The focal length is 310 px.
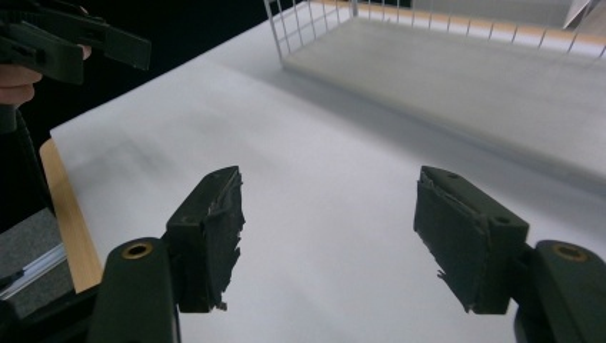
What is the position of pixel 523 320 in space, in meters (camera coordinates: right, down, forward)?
(0.046, 0.031, 0.064)

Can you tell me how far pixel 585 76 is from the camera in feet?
0.98

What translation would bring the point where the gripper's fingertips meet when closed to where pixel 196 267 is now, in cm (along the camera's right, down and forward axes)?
(-3.3, 1.5, -4.2)

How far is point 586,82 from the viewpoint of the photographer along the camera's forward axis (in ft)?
0.96

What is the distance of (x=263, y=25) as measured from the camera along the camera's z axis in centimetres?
56.9

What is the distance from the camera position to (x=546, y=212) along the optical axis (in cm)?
21.8

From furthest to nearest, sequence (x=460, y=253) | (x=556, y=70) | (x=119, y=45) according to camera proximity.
(x=556, y=70) → (x=119, y=45) → (x=460, y=253)

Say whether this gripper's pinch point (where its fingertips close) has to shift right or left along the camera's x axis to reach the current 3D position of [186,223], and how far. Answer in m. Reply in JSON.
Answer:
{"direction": "left", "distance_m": 0.035}

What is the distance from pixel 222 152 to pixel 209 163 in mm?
20

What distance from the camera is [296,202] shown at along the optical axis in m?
0.28

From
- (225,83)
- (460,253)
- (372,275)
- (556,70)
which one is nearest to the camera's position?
(460,253)

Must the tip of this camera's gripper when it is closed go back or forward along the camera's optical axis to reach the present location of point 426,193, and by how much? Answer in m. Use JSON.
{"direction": "back", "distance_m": 0.020}

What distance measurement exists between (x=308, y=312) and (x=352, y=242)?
0.200 ft

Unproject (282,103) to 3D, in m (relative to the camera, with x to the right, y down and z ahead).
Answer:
(-0.025, -0.084, 0.386)

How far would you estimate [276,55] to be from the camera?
476 mm

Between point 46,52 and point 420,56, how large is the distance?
0.36m

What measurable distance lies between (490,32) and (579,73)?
111 millimetres

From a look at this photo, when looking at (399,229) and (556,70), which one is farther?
(556,70)

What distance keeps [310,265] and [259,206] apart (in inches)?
3.01

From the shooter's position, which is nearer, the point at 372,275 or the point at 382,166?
the point at 372,275

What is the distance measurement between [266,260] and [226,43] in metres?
0.44

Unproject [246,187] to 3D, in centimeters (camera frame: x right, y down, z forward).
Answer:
(-5.4, 1.6, 29.9)

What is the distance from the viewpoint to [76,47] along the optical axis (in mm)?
184

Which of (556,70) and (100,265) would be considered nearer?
(100,265)

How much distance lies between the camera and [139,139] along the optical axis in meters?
0.39

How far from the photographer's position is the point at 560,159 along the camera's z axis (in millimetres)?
237

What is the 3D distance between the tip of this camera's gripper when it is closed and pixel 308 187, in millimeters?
172
